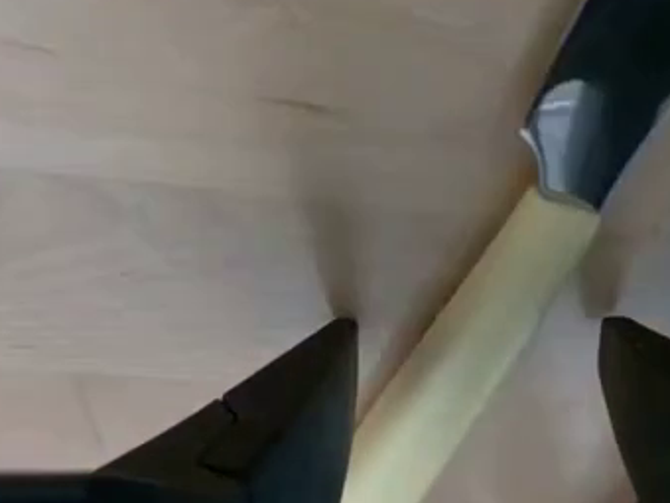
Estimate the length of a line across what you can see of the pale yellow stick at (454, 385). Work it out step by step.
Physical span: about 1.6 cm
Edge pixels: (410, 357), (483, 404)
Span in the image = sqrt((483 - 410)^2 + (404 - 357)^2) = 87 px
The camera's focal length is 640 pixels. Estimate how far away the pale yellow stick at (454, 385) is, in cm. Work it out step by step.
Distance = focal length * physical span / span in the image = 640 * 1.6 / 87 = 11.8 cm
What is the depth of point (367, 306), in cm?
11.5
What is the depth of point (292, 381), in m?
0.079
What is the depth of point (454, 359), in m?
0.110
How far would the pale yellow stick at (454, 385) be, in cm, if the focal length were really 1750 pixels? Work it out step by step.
Distance = focal length * physical span / span in the image = 1750 * 1.6 / 87 = 32.2 cm
